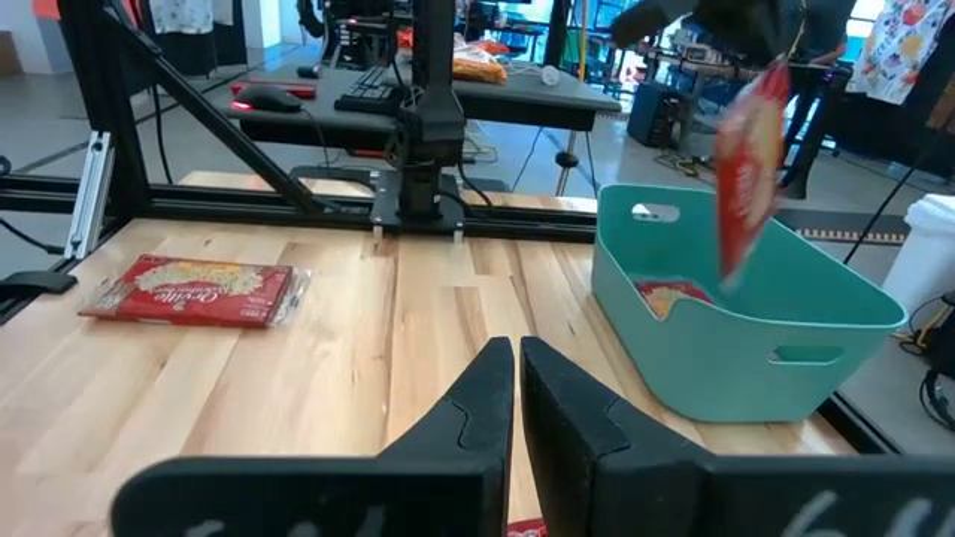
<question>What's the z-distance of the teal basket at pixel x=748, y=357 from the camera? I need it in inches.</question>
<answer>14.2 inches.</answer>
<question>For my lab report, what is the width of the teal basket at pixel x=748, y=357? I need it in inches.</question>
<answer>10.9 inches.</answer>
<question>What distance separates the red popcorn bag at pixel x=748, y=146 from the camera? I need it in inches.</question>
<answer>13.1 inches.</answer>
